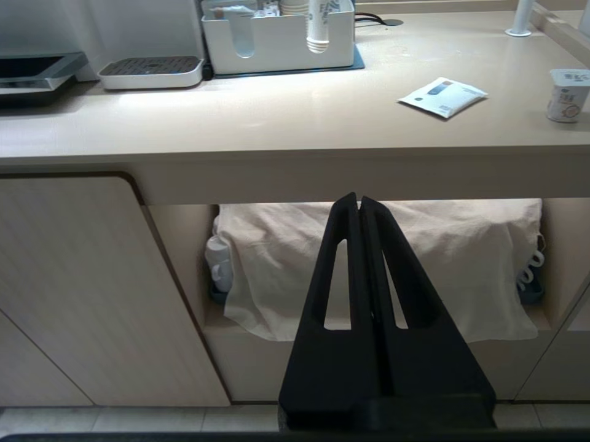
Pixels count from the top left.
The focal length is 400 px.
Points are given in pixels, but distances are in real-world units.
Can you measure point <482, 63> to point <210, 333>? 825 mm
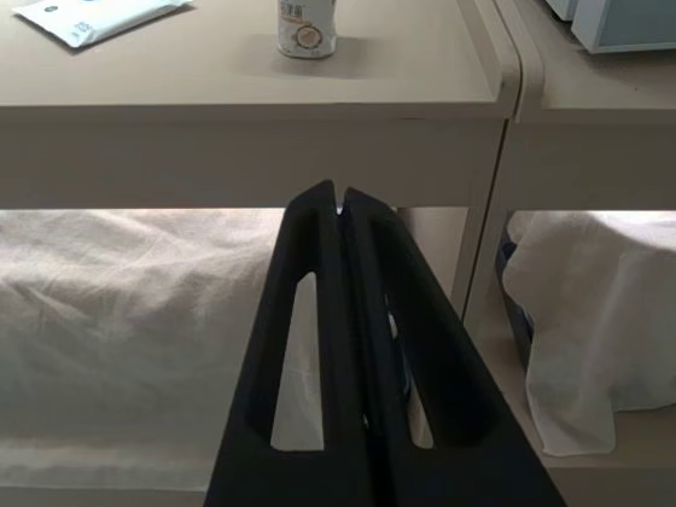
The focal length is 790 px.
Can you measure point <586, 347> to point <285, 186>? 472 mm
